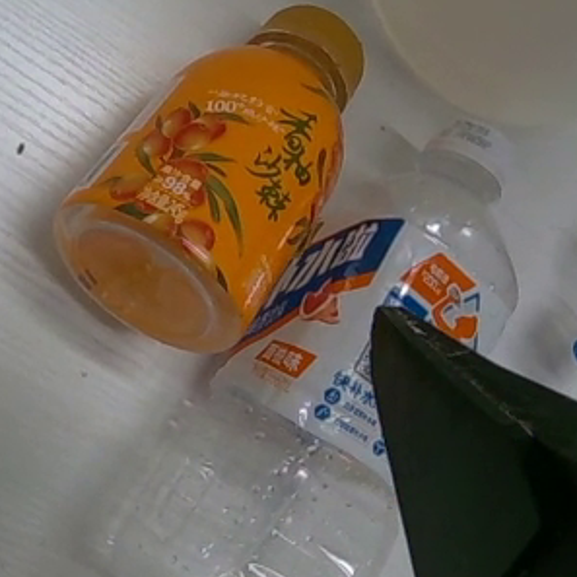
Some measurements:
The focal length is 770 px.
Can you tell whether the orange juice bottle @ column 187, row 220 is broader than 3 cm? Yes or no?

Yes

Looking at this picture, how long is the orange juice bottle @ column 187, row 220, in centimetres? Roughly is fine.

12 cm

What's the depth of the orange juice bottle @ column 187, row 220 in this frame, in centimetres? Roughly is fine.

19 cm

